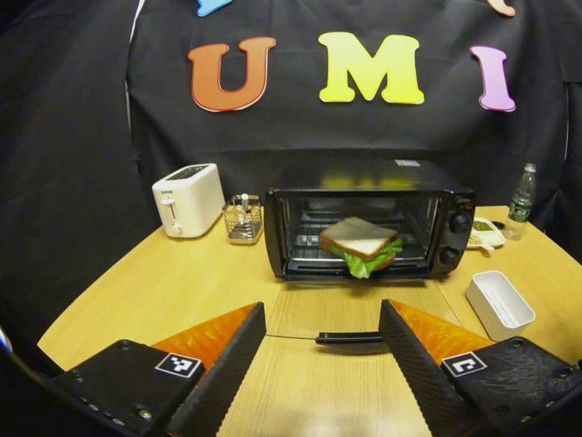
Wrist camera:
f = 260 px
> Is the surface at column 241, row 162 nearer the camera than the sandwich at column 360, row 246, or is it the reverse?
The sandwich at column 360, row 246
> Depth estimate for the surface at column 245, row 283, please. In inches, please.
17.1 inches
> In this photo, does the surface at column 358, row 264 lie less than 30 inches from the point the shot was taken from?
Yep
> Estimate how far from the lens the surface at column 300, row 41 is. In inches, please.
22.5 inches
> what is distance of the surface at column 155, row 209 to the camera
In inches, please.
34.9 inches
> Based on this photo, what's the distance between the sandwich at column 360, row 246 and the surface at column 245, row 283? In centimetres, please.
21.7 centimetres
